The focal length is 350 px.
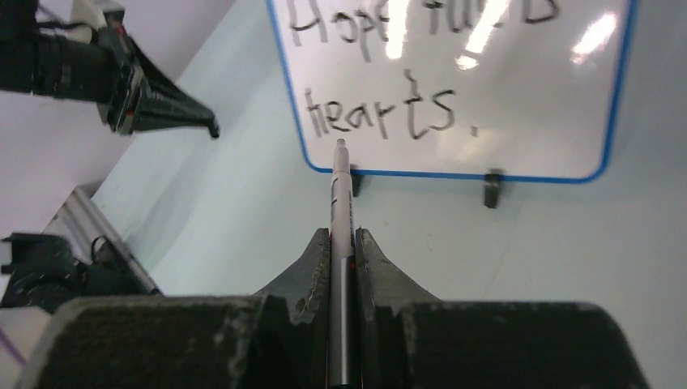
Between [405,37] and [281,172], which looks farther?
[281,172]

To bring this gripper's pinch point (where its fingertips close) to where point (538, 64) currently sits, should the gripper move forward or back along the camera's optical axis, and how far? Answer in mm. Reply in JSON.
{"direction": "forward", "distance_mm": 121}

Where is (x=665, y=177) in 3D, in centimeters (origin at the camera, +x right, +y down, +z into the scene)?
(26.7, -1.6, 28.8)

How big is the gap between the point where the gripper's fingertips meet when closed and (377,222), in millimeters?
240

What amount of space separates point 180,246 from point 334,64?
34.8 cm

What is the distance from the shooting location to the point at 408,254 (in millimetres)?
358

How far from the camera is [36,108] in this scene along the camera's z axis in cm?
59.9

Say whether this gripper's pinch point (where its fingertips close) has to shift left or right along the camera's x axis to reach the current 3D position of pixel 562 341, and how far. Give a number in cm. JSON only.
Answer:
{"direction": "right", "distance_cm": 2.0}

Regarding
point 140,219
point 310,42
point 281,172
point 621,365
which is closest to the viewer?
point 621,365

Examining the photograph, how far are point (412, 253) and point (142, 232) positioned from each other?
0.443 m

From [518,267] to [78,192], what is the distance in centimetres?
78.7

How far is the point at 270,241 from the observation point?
441 mm

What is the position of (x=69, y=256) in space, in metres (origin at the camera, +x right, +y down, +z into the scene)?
(-0.355, 0.078, 0.442)

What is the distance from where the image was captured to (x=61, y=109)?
0.623 m

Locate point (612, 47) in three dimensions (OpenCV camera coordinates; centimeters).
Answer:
(18.9, -10.5, 24.5)

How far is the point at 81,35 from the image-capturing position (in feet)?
1.206

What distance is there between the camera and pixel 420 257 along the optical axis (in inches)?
13.83

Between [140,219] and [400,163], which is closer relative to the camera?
[400,163]

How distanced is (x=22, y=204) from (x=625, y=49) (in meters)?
0.908

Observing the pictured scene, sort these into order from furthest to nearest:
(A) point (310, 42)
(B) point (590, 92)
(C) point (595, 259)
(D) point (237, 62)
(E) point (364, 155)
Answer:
(D) point (237, 62), (E) point (364, 155), (A) point (310, 42), (C) point (595, 259), (B) point (590, 92)

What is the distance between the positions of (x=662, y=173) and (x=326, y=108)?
1.012 feet

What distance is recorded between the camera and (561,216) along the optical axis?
310 mm

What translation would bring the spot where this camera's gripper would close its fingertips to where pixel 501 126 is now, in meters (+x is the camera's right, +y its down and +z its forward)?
(0.136, -0.078, 0.155)

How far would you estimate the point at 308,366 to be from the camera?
60 millimetres

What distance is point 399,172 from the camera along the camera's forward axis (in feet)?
1.220

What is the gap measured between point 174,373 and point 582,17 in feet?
1.037

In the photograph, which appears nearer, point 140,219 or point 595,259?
point 595,259
